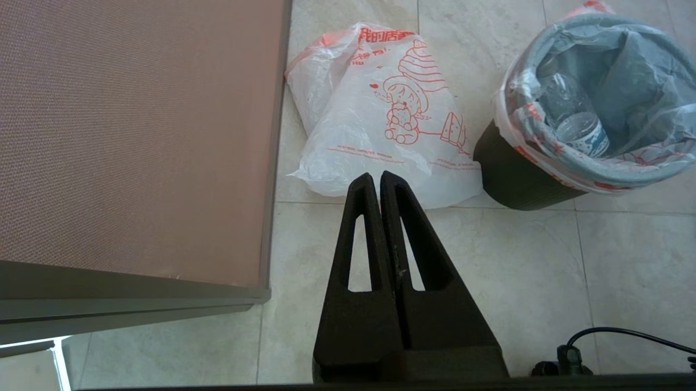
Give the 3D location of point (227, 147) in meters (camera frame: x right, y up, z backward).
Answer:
(-0.144, 0.061, -0.425)

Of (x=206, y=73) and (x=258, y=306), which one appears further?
(x=258, y=306)

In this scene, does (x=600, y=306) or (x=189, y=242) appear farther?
(x=600, y=306)

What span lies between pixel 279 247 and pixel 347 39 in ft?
1.45

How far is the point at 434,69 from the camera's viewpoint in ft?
2.39

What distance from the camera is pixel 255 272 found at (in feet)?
1.89

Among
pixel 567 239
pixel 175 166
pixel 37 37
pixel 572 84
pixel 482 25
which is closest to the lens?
pixel 37 37

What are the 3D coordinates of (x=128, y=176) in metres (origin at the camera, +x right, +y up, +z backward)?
(-0.149, 0.015, -0.241)

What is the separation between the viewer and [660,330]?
0.66 metres

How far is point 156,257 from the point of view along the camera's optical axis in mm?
279

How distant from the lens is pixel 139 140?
0.25m

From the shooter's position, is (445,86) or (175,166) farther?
(445,86)

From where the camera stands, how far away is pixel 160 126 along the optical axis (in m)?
0.28

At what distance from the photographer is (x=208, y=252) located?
0.38 metres

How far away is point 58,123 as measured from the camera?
186 millimetres

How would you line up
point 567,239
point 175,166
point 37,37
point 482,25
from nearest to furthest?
point 37,37
point 175,166
point 567,239
point 482,25

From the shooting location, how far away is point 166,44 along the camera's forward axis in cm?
28.2

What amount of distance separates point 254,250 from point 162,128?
1.038ft

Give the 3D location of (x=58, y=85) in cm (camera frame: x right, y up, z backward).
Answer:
(-15.1, 5.9, -18.6)

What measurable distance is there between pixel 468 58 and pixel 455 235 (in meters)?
0.44

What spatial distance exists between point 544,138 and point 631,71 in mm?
220

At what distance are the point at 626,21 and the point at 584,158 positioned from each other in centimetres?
24.0
